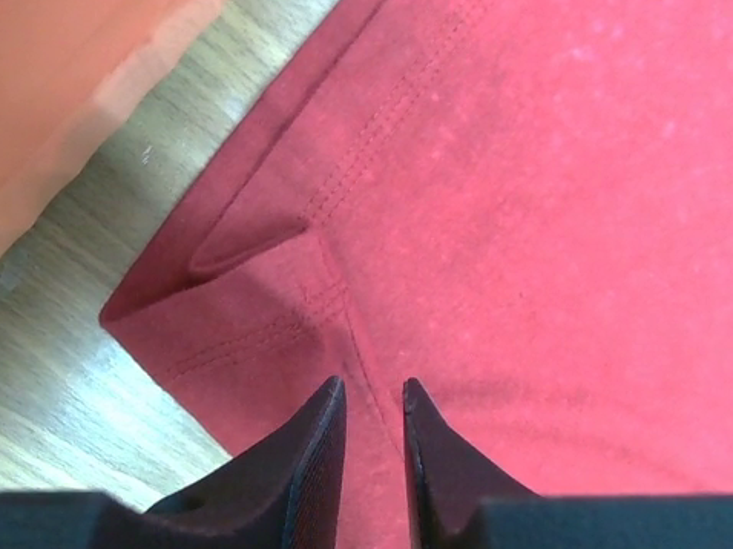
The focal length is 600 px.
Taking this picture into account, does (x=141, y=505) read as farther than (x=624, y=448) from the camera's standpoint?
No

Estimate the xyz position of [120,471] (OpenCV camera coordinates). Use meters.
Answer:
(-0.074, 0.059, 0.179)

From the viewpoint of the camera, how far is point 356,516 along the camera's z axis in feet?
0.618

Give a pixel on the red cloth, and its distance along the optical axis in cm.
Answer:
(592, 174), 19.4 cm

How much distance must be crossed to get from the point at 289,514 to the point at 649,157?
175 mm

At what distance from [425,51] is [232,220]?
0.077 metres

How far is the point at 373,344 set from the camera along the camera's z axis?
187 millimetres

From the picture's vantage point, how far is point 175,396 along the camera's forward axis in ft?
0.566

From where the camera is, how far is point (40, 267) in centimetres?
17.3

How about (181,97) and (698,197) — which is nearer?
(181,97)

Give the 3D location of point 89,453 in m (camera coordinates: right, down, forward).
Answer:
(-0.082, 0.053, 0.178)

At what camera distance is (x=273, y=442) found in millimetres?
101

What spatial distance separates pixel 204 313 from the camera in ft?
0.560

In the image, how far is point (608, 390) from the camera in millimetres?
200

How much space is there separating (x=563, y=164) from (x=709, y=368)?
91mm

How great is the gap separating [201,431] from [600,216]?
144 mm

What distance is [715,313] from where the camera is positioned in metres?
0.204
